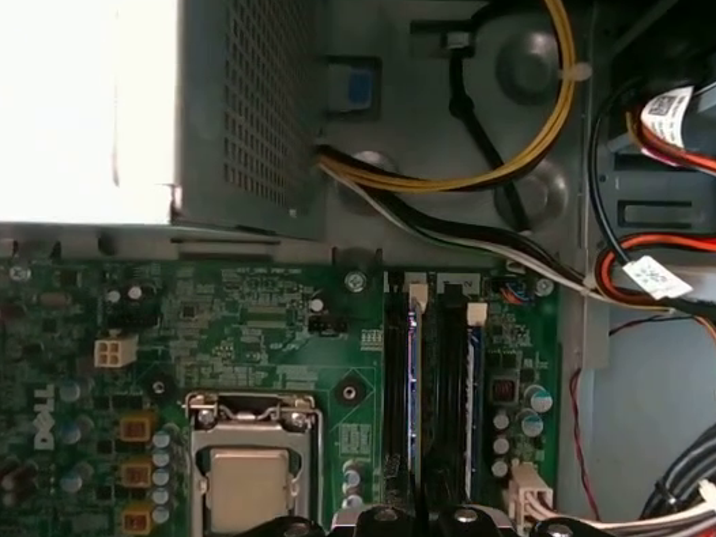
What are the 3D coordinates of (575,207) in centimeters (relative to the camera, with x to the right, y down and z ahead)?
(8.7, -2.5, 21.3)

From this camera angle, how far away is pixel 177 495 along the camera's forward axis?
21.3cm

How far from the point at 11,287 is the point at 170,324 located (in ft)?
0.214

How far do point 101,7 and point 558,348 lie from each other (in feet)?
0.634

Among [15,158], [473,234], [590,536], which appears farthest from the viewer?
[473,234]

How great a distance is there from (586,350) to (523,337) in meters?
0.028

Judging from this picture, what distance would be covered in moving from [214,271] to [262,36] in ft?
0.392

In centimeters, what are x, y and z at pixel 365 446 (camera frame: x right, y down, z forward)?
(0.3, 6.9, 21.0)

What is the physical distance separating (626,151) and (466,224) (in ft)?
0.226

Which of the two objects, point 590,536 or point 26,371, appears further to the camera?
point 26,371

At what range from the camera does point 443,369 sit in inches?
7.81

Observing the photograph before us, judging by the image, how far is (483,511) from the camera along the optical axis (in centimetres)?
10.9

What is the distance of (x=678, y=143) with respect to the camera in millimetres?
143

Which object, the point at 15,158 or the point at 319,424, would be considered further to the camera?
the point at 319,424

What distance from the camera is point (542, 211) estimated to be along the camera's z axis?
215 millimetres

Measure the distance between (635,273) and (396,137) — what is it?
0.111 m

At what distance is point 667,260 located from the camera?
15.2 cm

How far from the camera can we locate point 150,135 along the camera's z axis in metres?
0.067

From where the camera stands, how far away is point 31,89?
0.068 metres

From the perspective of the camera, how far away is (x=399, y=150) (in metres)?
0.217

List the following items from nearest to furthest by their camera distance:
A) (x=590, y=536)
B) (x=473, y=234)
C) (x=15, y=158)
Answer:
1. (x=15, y=158)
2. (x=590, y=536)
3. (x=473, y=234)

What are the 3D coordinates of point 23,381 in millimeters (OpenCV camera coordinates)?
(-132, 45, 218)

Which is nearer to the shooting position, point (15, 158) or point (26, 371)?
point (15, 158)
